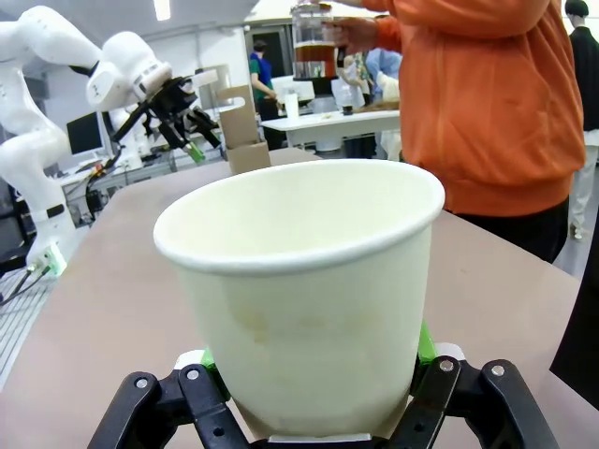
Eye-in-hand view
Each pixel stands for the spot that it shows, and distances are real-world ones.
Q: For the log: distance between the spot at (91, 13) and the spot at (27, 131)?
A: From the spot at (91, 13) to the spot at (27, 131) it is 156.9 in.
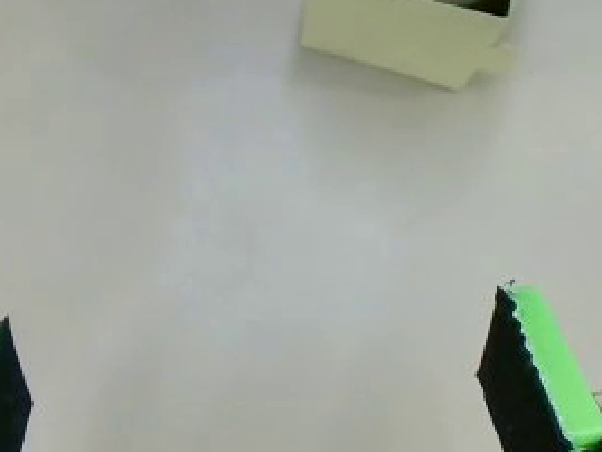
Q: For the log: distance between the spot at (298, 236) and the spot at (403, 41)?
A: From the spot at (298, 236) to the spot at (403, 41) it is 4.0 in.
